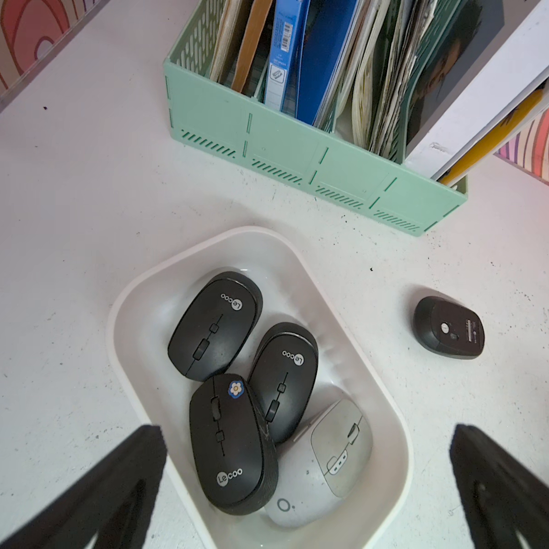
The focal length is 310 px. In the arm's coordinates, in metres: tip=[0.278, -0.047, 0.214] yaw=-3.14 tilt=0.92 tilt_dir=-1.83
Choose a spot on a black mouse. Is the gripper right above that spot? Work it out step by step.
Black mouse: pixel (449, 328)
Going straight down, the gripper lands at: (239, 425)
Offset right in the picture ≈ 0.223 m
Offset up in the picture ≈ 0.089 m
Picture right, in the arm's axes = (cos(yaw), sin(yaw)) = (cos(-3.14), sin(-3.14)) = (-1.000, -0.002)
Picture up, in the arm's axes = (-sin(yaw), cos(yaw)) = (0.002, -1.000)
Move = offset right × picture right + offset up × picture up = 0.223 × (-1.000, -0.002) + 0.089 × (0.002, -1.000) = (-0.223, -0.089) m
Goal = tip + move = (0.278, -0.047) + (-0.223, -0.089) = (0.055, -0.136) m
Length of the move = √((-0.223)² + (-0.089)²) = 0.240 m
Lined up (within 0.02 m)? 0.240 ≥ 0.02, so no
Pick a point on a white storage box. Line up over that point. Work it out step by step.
White storage box: pixel (113, 332)
Going straight down, the gripper lands at: (239, 425)
Offset right in the picture ≈ -0.093 m
Offset up in the picture ≈ 0.055 m
Picture right, in the arm's axes = (cos(yaw), sin(yaw)) = (cos(-3.14), sin(-3.14)) = (-1.000, -0.002)
Picture up, in the arm's axes = (-sin(yaw), cos(yaw)) = (0.002, -1.000)
Move = offset right × picture right + offset up × picture up = -0.093 × (-1.000, -0.002) + 0.055 × (0.002, -1.000) = (0.093, -0.055) m
Goal = tip + move = (0.278, -0.047) + (0.093, -0.055) = (0.371, -0.102) m
Length of the move = √(0.093² + (-0.055)²) = 0.108 m
Already lined up (within 0.02 m)? 0.108 ≥ 0.02, so no
